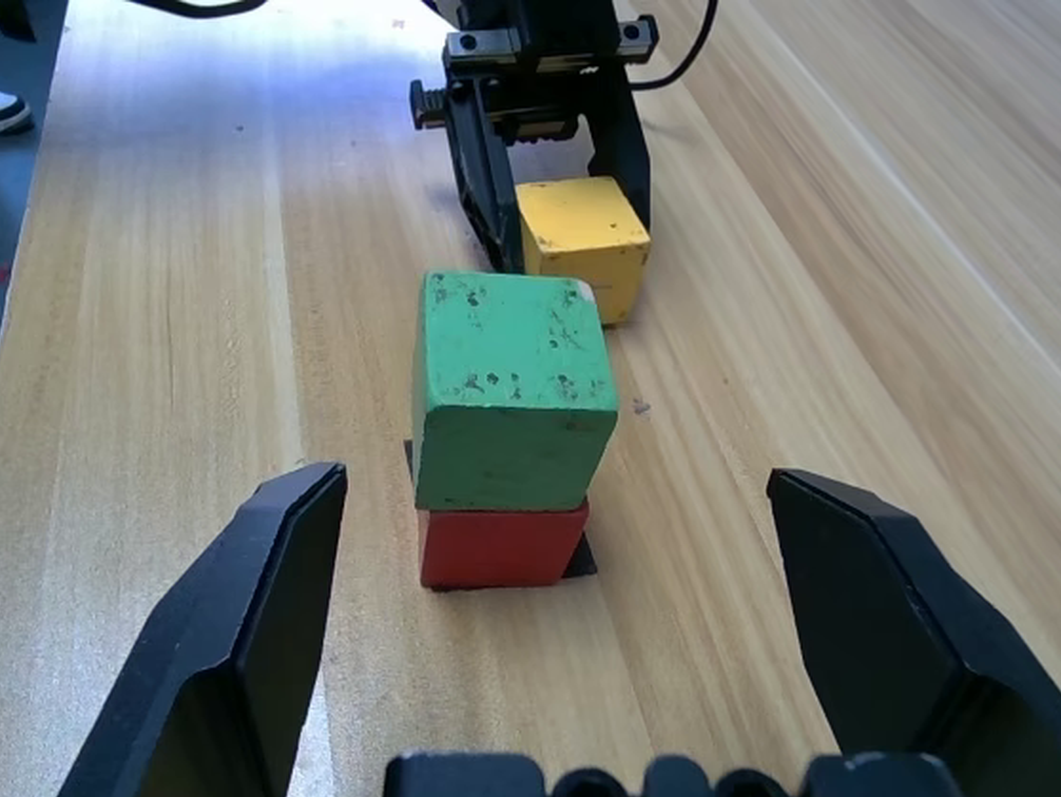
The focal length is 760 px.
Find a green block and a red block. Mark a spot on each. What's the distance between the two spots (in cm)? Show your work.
Green block: at (516, 390), depth ≈ 15.2 cm
Red block: at (502, 548), depth ≈ 19.7 cm
Difference across the image ≈ 3.7 cm
Depth difference = 19.7 - 15.2 = 4.5 cm
Total distance = √(difference across the image² + depth difference²) = √(3.7² + 4.5²) = 5.8 cm
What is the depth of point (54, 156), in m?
0.298
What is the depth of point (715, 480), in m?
0.251
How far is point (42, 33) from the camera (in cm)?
172.5
